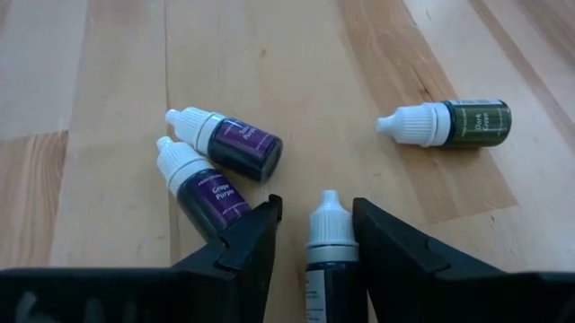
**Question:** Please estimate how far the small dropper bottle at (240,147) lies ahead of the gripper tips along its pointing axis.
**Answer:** 0.4 inches

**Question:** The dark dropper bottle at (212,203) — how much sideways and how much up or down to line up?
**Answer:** 1.4 inches left, 0.3 inches up

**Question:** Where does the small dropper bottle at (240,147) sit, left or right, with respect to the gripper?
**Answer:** Left

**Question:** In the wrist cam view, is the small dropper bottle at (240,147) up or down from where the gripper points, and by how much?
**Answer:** 0.9 inches up

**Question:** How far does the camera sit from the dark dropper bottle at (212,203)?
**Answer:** 4.0 inches

